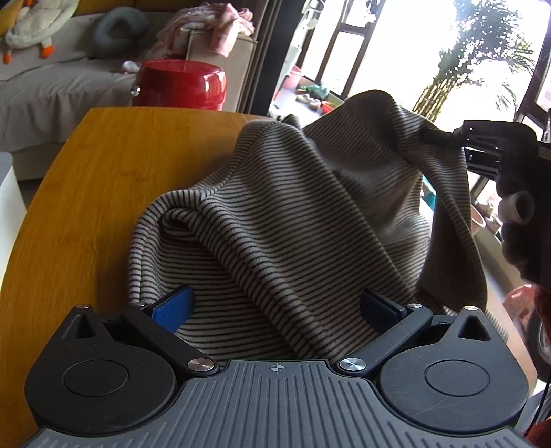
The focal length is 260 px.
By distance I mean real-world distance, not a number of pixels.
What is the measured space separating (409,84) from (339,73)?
1147 millimetres

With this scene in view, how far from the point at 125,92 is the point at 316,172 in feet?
2.712

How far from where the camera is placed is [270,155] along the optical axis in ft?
0.627

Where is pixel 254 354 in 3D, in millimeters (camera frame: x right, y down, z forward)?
(-12, 67, 124)

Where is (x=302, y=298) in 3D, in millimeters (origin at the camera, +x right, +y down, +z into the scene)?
(14, 38, 137)

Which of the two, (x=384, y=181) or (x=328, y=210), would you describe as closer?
(x=328, y=210)

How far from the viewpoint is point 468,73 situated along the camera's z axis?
124.7cm

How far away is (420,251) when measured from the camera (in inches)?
7.55

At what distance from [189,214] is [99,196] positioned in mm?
110

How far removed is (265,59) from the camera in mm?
1191

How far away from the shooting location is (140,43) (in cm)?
90.1

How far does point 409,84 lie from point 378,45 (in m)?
0.683

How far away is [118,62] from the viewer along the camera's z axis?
2.635 feet

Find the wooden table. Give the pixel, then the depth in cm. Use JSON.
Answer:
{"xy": [86, 193], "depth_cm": 18.4}

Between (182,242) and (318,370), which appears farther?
(182,242)

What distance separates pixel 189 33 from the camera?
0.646 m

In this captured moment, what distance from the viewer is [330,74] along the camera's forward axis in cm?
301.2

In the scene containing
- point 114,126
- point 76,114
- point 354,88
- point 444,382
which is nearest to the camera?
point 444,382

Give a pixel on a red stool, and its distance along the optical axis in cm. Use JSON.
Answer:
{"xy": [179, 84], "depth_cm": 49.2}
